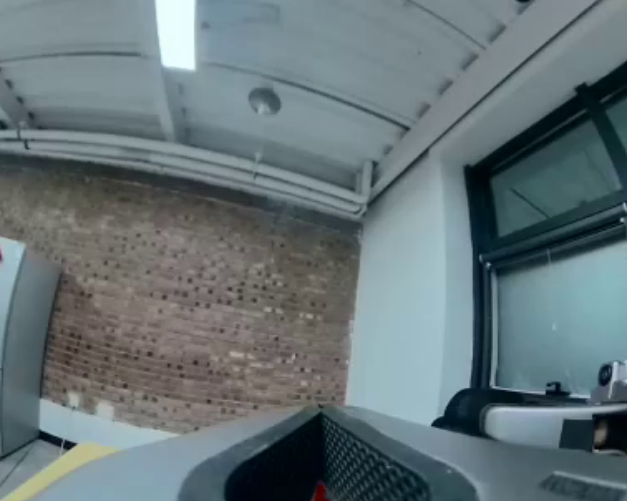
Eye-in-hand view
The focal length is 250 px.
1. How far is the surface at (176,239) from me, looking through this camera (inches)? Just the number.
75.9
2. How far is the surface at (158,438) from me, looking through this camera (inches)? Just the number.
55.3
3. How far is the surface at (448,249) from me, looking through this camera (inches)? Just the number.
51.3
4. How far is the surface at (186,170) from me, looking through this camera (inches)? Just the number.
76.4
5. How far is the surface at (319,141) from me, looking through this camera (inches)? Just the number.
79.6
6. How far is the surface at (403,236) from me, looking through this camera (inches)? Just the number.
68.4
